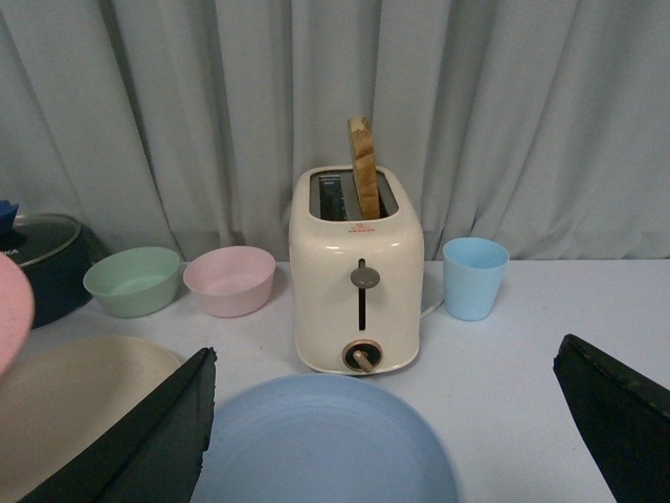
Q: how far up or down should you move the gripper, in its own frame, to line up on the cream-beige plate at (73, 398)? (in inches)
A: It's 10.3 inches down in the gripper's frame.
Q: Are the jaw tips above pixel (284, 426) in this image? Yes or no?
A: Yes.
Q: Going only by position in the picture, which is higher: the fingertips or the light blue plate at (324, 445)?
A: In the picture, the fingertips appear higher than the light blue plate at (324, 445).
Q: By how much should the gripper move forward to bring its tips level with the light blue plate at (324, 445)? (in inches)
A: 6.1 inches forward.
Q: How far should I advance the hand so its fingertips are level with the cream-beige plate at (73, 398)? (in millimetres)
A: 211 millimetres.
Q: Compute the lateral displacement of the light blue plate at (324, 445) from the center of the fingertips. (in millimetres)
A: It comes to 18 millimetres to the left.
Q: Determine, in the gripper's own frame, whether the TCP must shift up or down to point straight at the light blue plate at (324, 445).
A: It's down in the gripper's frame.
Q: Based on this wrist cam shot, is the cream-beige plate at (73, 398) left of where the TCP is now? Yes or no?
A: Yes.
